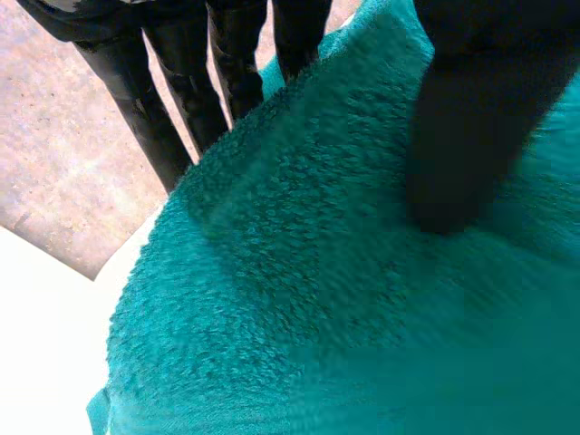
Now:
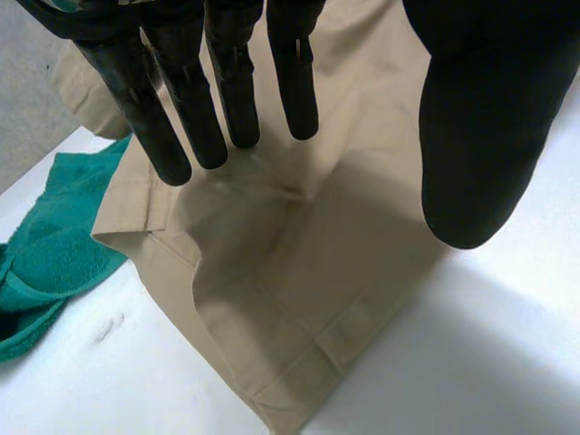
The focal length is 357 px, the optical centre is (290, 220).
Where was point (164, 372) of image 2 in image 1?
out of view
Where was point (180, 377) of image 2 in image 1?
out of view
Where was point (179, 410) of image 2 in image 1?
out of view
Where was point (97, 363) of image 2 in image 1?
out of view
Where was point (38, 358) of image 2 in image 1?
out of view
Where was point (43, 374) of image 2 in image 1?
out of view
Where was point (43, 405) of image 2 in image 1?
out of view
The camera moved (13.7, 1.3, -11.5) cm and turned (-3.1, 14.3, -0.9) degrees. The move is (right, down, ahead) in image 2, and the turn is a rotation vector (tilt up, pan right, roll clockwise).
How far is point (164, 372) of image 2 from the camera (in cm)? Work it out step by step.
Same point in image 1: out of view, so can't triangulate
Estimated depth ≈ 18.8 cm
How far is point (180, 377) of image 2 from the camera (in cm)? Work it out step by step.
Same point in image 1: out of view, so can't triangulate
Estimated depth ≈ 18.2 cm
